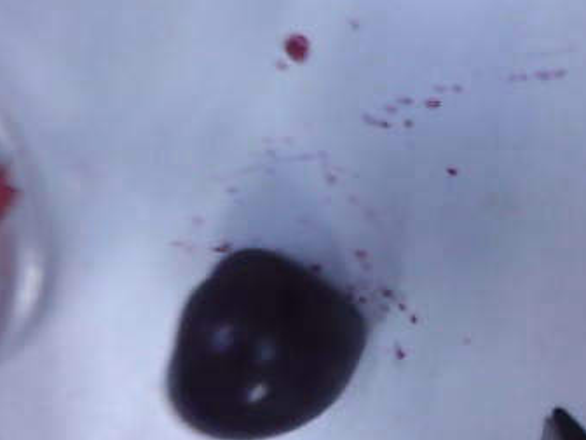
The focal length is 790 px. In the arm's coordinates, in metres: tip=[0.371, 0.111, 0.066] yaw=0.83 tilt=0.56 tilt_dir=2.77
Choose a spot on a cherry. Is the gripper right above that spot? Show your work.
Cherry: at (264, 344)
Spot straight below the gripper: (302, 371)
Gap right in the image ≈ -0.005 m
Gap up in the image ≈ 0.004 m
Image right, in the arm's axes = (cos(yaw), sin(yaw)) = (cos(0.83), sin(0.83)) = (0.675, 0.738)
Image up, in the arm's axes = (-sin(yaw), cos(yaw)) = (-0.738, 0.675)
Move = gap right × image right + gap up × image up = -0.005 × (0.675, 0.738) + 0.004 × (-0.738, 0.675) = (-0.006, -0.001) m
New position = tip + move = (0.371, 0.111) + (-0.006, -0.001) = (0.365, 0.110) m
Distance to move = √((-0.006)² + (-0.001)²) = 0.006 m
Lined up (within 0.02 m)? 0.006 < 0.02, so yes
